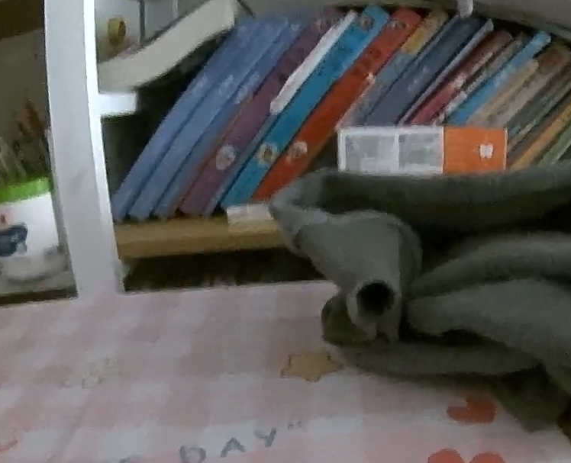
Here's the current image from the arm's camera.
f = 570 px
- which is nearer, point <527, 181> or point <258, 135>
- Point <527, 181>
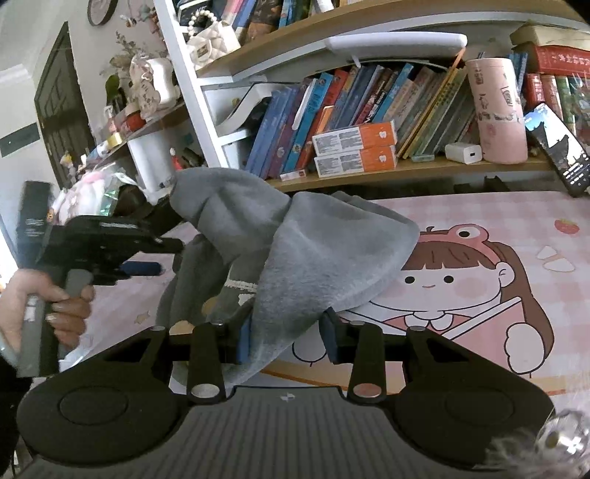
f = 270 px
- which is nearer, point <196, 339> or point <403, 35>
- Point <196, 339>
